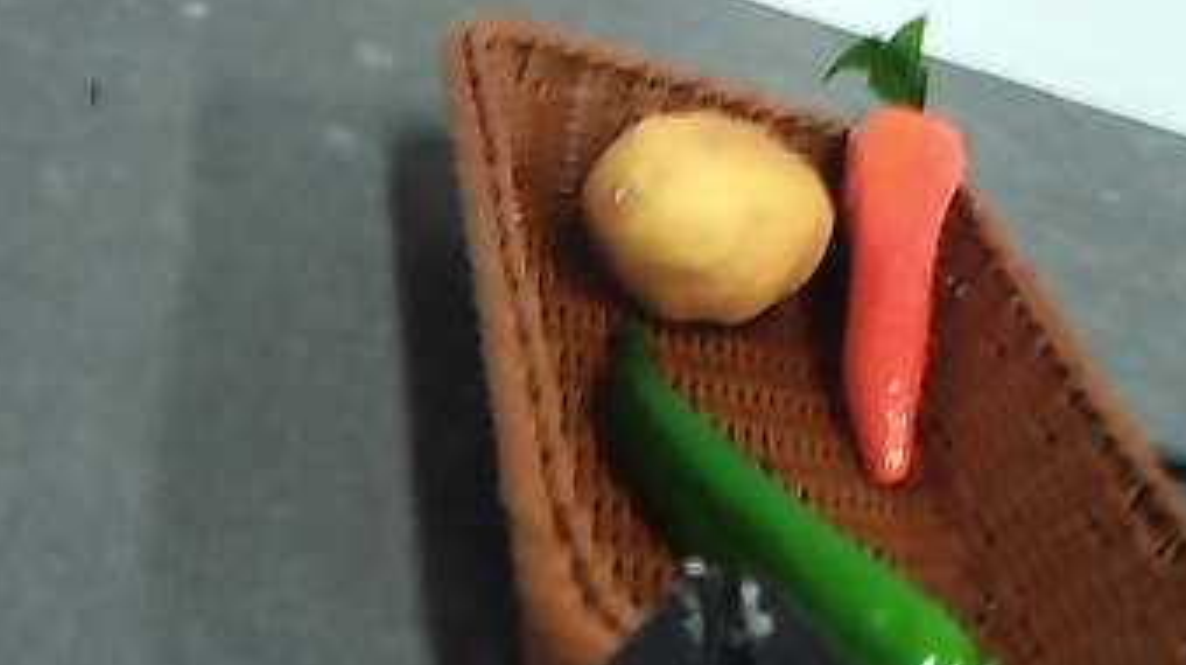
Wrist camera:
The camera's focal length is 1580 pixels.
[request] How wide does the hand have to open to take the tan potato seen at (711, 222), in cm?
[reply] The tan potato seen at (711, 222): about 7.0 cm.
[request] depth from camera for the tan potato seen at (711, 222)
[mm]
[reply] Around 458 mm.
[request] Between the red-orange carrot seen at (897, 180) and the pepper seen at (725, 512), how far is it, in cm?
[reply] Around 16.7 cm, point to point.
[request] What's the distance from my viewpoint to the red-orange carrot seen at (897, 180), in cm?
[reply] Estimated at 51.5 cm.
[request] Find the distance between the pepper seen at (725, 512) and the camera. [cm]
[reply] Estimated at 38.6 cm.
